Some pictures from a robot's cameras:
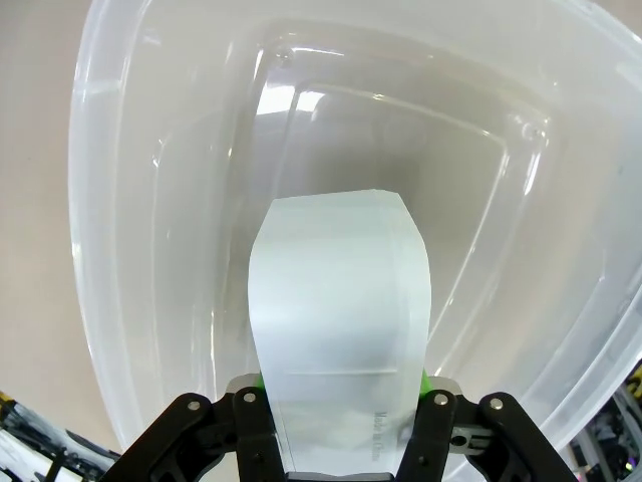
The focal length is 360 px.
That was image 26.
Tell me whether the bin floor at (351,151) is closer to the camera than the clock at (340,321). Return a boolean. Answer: False
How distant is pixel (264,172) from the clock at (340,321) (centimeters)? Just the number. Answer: 12.1
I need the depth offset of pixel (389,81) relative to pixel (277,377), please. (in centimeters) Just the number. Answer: 6.9
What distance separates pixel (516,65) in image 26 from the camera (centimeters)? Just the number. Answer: 15.1
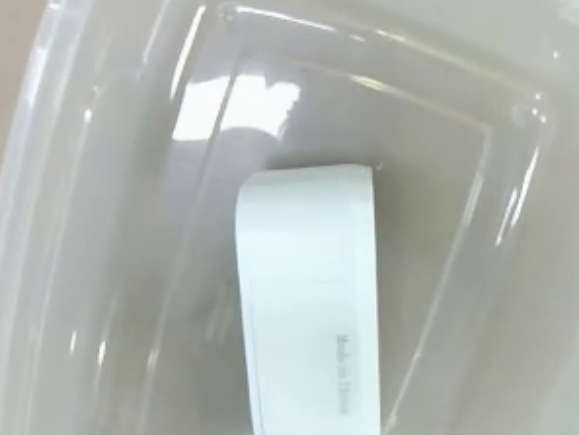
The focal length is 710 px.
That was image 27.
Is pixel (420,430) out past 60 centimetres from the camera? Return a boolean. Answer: False
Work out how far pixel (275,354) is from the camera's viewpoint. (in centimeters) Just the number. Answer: 24.0
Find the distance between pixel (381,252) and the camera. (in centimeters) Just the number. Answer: 31.1
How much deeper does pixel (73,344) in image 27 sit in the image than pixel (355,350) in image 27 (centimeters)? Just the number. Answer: 5.2
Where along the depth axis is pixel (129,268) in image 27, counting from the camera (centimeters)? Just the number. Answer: 31.2
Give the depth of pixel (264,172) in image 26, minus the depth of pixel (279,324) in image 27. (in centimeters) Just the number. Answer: -5.1
